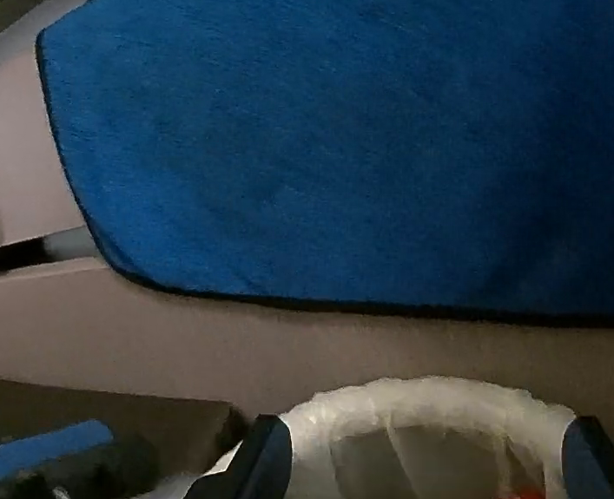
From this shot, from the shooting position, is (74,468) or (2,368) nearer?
(74,468)

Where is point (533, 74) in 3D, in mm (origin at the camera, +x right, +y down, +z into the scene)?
(85, -70, 187)

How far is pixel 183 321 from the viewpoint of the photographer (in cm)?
35.0

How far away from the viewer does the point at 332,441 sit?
28.4cm

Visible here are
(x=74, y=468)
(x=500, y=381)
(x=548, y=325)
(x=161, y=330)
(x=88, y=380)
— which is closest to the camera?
(x=74, y=468)

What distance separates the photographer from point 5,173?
35.5 cm

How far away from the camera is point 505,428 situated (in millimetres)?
249

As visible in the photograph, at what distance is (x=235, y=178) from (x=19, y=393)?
38.3 cm

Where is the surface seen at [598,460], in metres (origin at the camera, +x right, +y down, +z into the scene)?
(0.055, 0.041, 0.086)

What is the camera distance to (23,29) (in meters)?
0.294

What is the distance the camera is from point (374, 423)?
285 millimetres

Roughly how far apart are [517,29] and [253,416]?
30.6 centimetres

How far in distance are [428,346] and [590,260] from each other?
104 millimetres

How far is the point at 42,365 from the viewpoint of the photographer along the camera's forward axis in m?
0.471

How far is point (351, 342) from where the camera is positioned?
0.992 ft

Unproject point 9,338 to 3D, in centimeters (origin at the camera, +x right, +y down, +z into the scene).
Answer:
(-30.7, 8.1, 47.6)

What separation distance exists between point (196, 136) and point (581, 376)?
23.8cm

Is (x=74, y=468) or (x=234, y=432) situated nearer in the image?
(x=74, y=468)

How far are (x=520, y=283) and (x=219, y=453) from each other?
0.763ft

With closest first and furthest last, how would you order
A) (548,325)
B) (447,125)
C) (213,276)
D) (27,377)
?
(447,125), (548,325), (213,276), (27,377)

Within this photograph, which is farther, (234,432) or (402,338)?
(234,432)

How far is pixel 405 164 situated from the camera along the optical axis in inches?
9.00

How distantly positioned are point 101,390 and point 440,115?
37.8 cm
